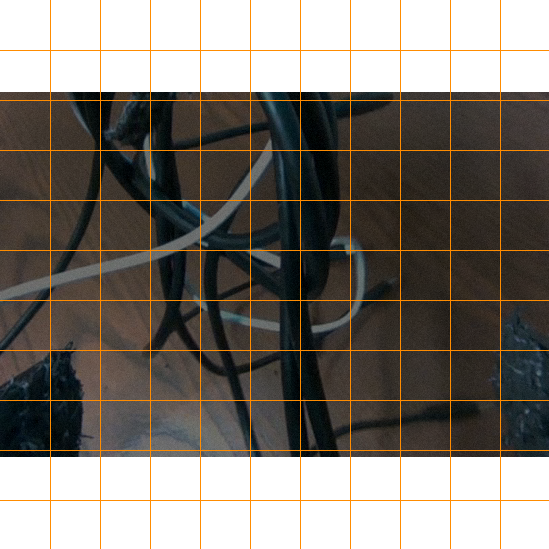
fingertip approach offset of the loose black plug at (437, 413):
13 cm
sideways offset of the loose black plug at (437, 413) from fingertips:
10 cm to the right
